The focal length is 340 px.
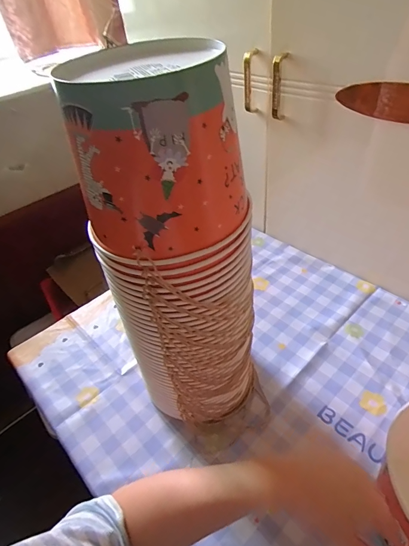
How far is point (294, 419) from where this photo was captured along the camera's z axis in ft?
1.571

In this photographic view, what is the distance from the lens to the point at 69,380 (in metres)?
0.554

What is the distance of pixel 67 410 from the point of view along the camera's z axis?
0.513m

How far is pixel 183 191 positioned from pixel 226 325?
0.169 metres

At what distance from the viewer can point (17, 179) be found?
3.053ft

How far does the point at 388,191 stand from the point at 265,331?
1.725 feet

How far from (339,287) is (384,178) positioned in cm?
37.3

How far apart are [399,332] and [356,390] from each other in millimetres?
148

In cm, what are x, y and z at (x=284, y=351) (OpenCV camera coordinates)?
(13.4, 13.1, 56.8)

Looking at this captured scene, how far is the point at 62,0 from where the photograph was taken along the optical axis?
131.1 centimetres

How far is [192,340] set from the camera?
0.363 meters

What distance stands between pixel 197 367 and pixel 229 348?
0.045 m

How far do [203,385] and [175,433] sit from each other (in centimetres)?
10.3

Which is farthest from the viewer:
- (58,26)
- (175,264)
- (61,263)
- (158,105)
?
(58,26)

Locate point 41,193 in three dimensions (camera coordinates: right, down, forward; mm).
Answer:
(-520, -253, 1080)

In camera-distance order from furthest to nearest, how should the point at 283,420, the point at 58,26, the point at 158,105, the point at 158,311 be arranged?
the point at 58,26 > the point at 283,420 > the point at 158,311 > the point at 158,105

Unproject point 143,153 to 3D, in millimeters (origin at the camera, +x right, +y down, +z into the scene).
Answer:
(-43, -83, 237)

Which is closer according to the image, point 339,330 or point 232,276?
point 232,276

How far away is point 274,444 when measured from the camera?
18.01 inches

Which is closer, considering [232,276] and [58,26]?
[232,276]

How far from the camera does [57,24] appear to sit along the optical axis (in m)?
1.255

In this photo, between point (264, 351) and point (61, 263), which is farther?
point (61, 263)

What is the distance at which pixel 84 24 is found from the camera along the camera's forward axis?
1.328 m
